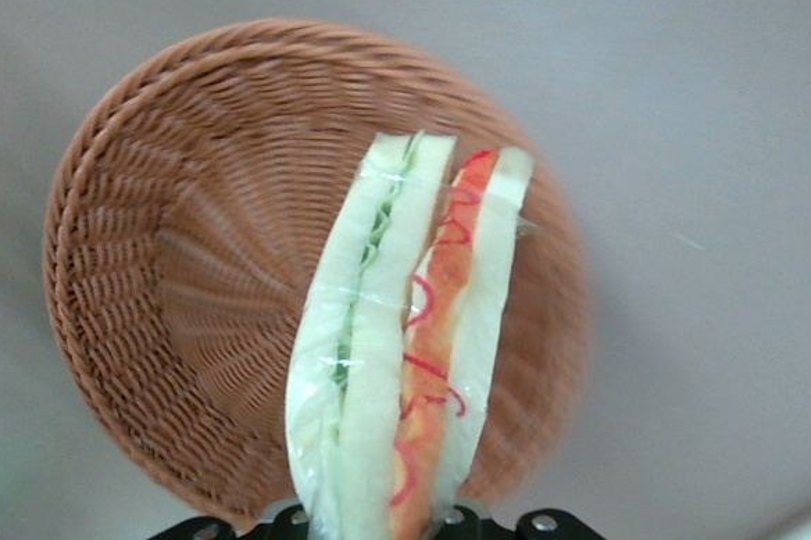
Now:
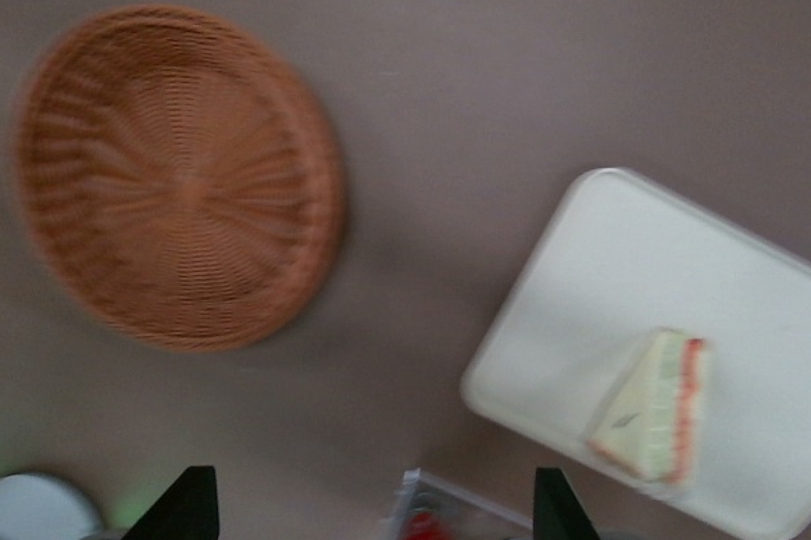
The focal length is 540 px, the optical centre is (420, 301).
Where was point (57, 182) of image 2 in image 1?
[115, 235]
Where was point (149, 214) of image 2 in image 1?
[240, 314]
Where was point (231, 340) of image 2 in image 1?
out of view
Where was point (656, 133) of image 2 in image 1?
out of view
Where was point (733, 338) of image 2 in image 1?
out of view
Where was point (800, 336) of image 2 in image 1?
out of view
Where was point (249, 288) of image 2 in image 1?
hidden
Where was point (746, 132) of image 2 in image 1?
out of view
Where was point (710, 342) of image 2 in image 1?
out of view
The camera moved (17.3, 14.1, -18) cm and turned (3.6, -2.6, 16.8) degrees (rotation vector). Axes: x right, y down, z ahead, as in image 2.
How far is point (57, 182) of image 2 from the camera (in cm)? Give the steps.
Match in image 1: (115, 235)
Lens distortion: small
Corrected for the turn = (115, 235) rotated by (-3.6, 2.6, -16.8) degrees = (145, 355)
Disparity in y = 355 - 182 = 173 px
Pixels from centre = 355 - 301 = 54 px
Depth = (focal length · move down - pixels from centre · move ahead) / disparity = (540 · 14.1 - 54 · (-18)) / 173 = (7614 - (-972)) / 173 = 8586 / 173 = 49.6 cm
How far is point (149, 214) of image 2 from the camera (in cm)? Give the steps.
Match in image 1: (240, 314)
Lens distortion: small
Corrected for the turn = (240, 314) rotated by (-3.6, 2.6, -16.8) degrees = (282, 395)
Disparity in y = 395 - 214 = 181 px
Pixels from centre = 395 - 301 = 94 px
Depth = (focal length · move down - pixels from centre · move ahead) / disparity = (540 · 14.1 - 94 · (-18)) / 181 = (7614 - (-1692)) / 181 = 9306 / 181 = 51.4 cm
